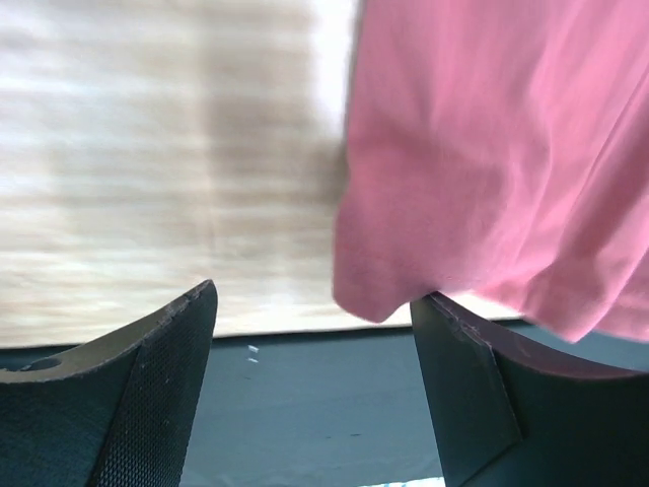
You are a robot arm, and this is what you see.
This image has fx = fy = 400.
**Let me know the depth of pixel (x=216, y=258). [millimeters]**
Approximately 161 mm.

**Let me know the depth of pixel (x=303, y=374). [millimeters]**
Approximately 189 mm.

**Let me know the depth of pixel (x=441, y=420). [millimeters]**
Approximately 116 mm.

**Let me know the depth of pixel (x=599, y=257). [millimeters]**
Approximately 165 mm.

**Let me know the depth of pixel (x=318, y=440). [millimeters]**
Approximately 206 mm.

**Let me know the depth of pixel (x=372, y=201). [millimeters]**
Approximately 146 mm.

